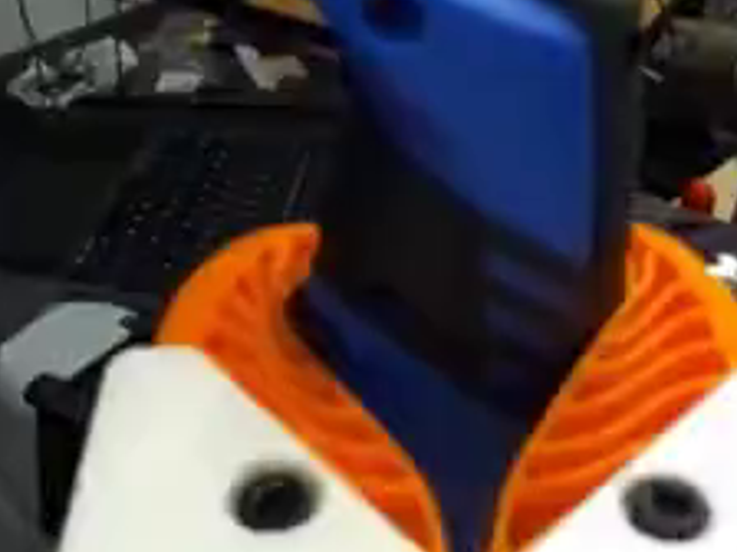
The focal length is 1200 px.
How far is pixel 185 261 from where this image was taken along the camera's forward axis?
0.833 meters

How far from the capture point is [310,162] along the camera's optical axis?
3.161 ft

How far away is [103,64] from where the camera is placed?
2976 millimetres

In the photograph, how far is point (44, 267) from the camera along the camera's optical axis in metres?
0.831

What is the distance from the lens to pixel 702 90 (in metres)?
2.716

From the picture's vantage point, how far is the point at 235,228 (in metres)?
0.874

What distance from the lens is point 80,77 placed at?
2.915m

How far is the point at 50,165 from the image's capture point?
0.942 meters

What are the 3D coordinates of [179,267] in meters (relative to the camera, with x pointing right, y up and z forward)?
(-0.128, 0.007, 0.828)

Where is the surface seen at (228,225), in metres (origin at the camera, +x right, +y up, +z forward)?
(-0.101, 0.038, 0.877)

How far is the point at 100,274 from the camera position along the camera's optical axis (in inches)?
32.04
